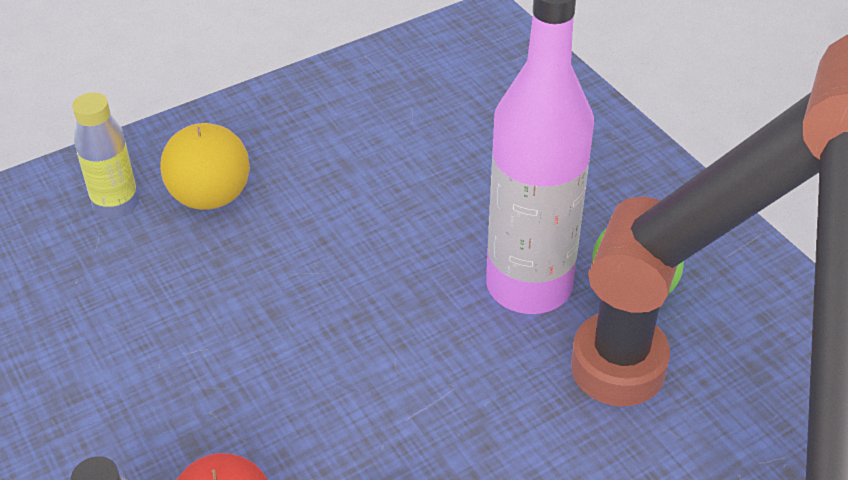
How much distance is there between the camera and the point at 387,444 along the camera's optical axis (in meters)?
0.95

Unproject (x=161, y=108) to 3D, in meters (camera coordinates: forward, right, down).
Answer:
(2.368, -0.510, -0.256)

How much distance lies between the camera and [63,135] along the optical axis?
2314 mm

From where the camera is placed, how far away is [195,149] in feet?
3.53

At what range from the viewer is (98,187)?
1.09m

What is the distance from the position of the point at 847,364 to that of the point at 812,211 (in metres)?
1.54

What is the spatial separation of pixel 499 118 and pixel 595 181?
0.839 feet

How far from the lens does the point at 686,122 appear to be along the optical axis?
7.657 feet

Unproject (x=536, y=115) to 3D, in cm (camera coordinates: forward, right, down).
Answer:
(89.3, 8.3, -9.1)

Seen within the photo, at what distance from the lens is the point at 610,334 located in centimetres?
93.5

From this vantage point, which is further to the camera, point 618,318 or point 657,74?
point 657,74

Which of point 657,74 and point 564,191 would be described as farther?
point 657,74

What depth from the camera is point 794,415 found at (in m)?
0.96

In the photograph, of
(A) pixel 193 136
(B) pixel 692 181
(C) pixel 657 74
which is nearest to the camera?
(B) pixel 692 181

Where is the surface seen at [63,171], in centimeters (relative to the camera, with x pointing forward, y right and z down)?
(116.2, -34.4, -6.5)

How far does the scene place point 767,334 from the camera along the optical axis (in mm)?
1021

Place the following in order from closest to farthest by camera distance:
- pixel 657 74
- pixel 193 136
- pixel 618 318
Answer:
pixel 618 318, pixel 193 136, pixel 657 74

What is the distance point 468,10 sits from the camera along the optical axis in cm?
133.9

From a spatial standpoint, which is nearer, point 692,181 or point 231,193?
point 692,181

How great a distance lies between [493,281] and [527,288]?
1.39 inches

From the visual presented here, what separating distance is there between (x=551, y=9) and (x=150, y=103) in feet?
5.46

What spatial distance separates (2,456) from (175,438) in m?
0.13

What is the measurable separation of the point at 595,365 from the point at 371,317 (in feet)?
0.65
